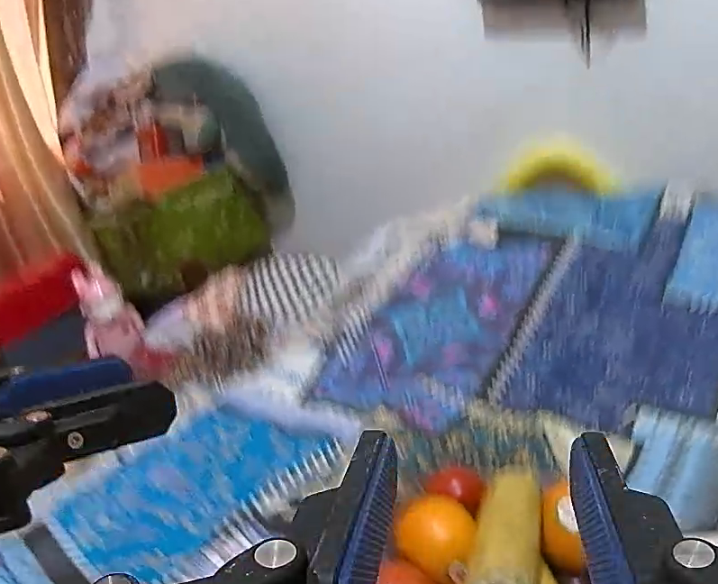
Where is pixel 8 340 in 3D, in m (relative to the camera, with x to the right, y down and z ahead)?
(-0.736, 0.087, 0.987)

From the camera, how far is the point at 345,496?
97mm

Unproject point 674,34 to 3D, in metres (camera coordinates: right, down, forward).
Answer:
(0.718, -0.635, 1.075)

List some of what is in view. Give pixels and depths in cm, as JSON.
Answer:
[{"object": "pink toy", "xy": [104, 308], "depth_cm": 103.3}]

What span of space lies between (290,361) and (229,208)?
118.6cm

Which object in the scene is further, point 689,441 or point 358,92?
point 358,92

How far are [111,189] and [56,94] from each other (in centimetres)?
62.5

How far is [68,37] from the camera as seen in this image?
5.740 feet

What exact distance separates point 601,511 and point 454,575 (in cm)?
24.2

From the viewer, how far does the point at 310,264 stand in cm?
110.1

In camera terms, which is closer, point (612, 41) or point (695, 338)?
point (695, 338)

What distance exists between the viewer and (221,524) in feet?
1.372

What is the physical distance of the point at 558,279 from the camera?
58.0 cm

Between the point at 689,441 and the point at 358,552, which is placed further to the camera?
the point at 689,441

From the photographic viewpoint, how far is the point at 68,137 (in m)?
1.777

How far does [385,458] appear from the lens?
0.111 metres

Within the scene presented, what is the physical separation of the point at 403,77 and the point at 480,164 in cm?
33.0

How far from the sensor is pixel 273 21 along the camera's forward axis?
1.592 metres
